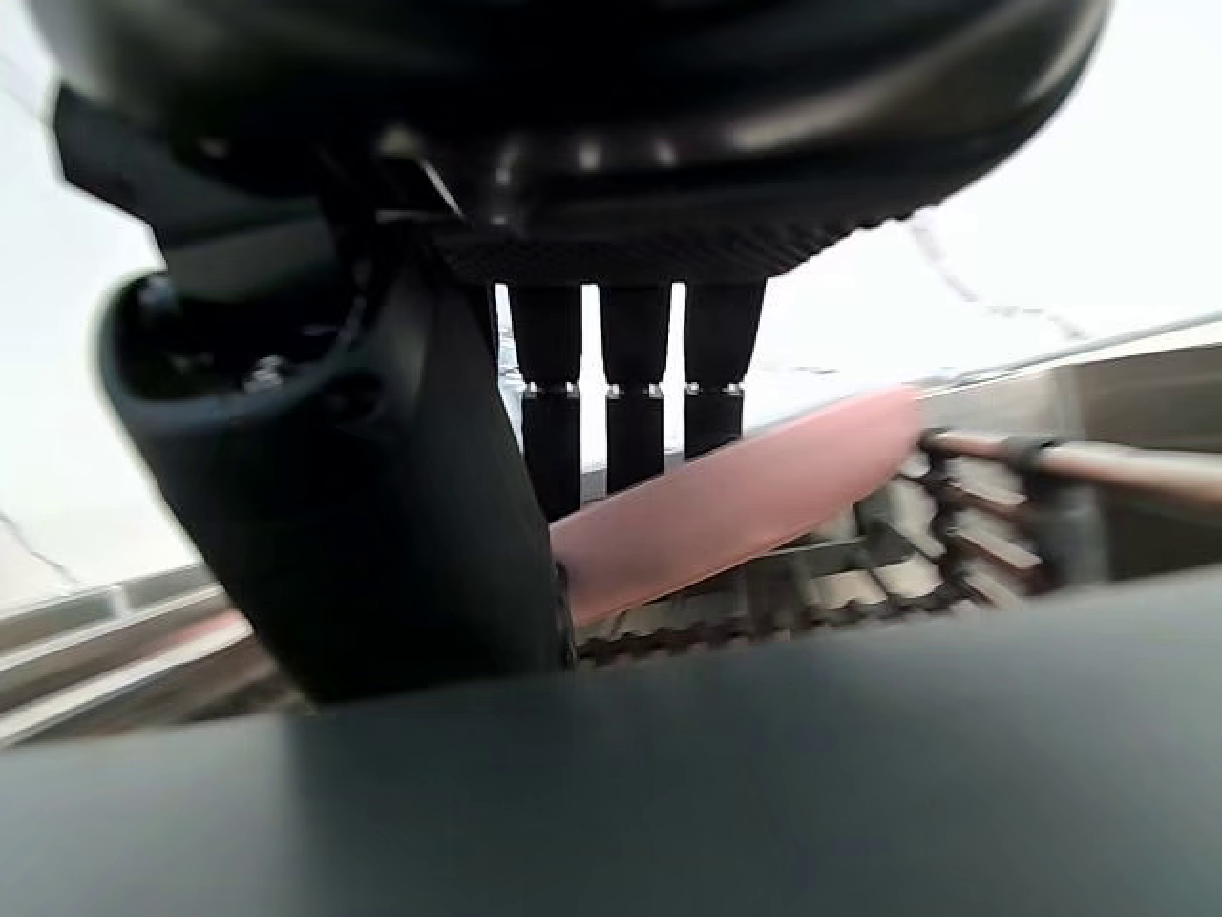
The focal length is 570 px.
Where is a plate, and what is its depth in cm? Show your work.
Position in the image: (745, 501)
Edge pixels: (721, 450), (764, 554)
Size in the image = √((764 - 721)² + (554 - 450)²) = 113 px
Physical size ≈ 2.4 cm
Distance = focal length × physical size / size in the image = 570 × 2.4 / 113 = 12.1 cm
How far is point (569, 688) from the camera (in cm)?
5.0
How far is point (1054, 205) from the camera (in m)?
0.394
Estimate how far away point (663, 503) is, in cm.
11.9
